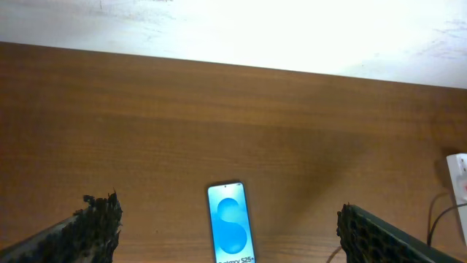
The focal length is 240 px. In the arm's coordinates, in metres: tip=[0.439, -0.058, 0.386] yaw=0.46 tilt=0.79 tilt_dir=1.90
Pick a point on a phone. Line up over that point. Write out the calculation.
Phone: at (232, 240)
Spot straight below the gripper: (207, 213)
Error right in the image ≈ 0.049 m
Error up in the image ≈ -0.049 m
Image right, in the arm's axes = (cos(yaw), sin(yaw)) = (cos(0.46), sin(0.46)) = (0.896, 0.444)
Image up, in the arm's axes = (-sin(yaw), cos(yaw)) = (-0.444, 0.896)
Move = error right · image right + error up · image up = 0.049 · (0.896, 0.444) + (-0.049) · (-0.444, 0.896) = (0.066, -0.022) m
Target = tip + move = (0.439, -0.058) + (0.066, -0.022) = (0.505, -0.080) m
Distance to move = √(0.066² + (-0.022)²) = 0.070 m
Lined up already (within 0.02 m)? 0.070 ≥ 0.02, so no
